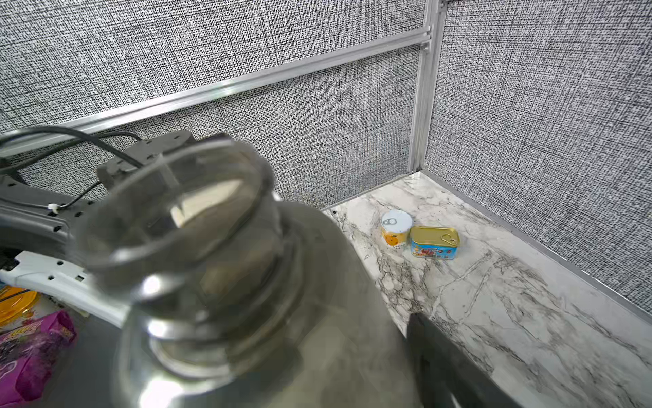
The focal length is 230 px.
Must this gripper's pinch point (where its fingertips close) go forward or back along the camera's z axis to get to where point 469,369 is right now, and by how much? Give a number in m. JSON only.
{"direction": "back", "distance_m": 0.031}

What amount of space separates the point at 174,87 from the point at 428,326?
59.2cm

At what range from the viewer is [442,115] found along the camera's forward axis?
68.0 centimetres

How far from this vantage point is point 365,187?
0.826 meters

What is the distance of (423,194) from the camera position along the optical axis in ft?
2.354

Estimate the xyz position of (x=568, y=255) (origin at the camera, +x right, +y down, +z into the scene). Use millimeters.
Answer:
(540, 114, 488)

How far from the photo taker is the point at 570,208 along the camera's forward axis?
0.462m

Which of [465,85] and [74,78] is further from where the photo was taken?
[465,85]

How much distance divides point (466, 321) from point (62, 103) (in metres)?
0.864

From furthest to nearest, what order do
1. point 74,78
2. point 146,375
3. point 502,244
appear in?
point 502,244, point 74,78, point 146,375

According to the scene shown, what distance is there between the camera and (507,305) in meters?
0.442

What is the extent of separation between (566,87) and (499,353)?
0.457 meters

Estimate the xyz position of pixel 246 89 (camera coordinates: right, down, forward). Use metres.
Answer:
(-0.162, -0.230, 0.518)

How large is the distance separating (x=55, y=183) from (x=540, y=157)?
41.12 inches

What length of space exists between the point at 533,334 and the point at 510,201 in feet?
0.960

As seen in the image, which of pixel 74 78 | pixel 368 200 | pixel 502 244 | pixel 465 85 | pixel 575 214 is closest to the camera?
pixel 74 78

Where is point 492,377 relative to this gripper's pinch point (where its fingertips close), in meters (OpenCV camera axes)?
(0.283, 0.220, 0.273)

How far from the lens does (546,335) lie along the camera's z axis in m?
0.396

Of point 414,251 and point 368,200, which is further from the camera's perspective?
point 368,200

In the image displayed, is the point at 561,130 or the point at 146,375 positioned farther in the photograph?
the point at 561,130

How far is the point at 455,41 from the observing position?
572 millimetres

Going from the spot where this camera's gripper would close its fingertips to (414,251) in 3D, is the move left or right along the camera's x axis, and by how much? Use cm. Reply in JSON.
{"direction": "right", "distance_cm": 23.3}

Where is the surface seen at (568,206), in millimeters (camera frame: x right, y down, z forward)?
(513, 16, 463)

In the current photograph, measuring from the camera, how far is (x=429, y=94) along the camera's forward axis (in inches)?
27.12

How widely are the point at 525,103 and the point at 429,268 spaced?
0.385 m

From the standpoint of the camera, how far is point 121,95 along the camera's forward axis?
1.510 feet

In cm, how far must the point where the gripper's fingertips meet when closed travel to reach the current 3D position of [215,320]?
4.2
